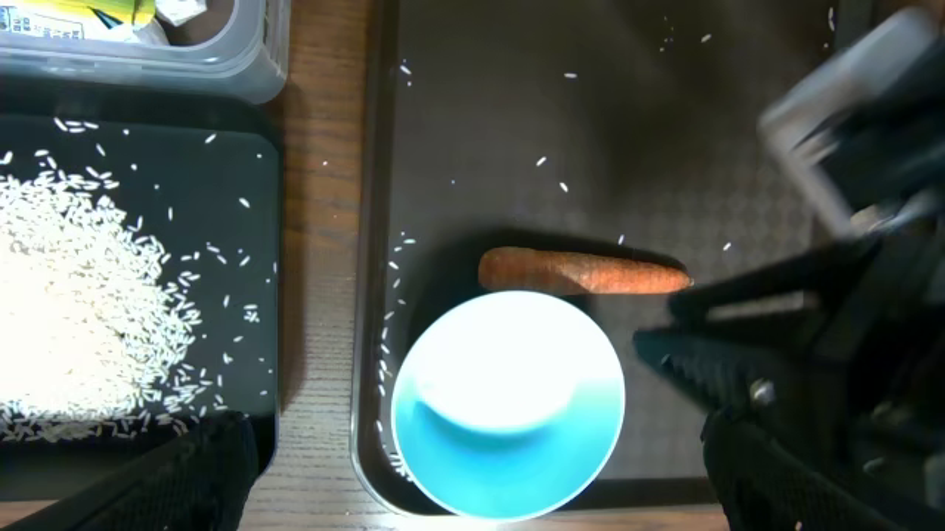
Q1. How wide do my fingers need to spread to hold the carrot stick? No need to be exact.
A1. To fit around the carrot stick, the fingers should spread 1 inch.

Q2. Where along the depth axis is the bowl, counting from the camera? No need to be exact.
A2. From the viewpoint of this photo, the bowl is 11 inches away.

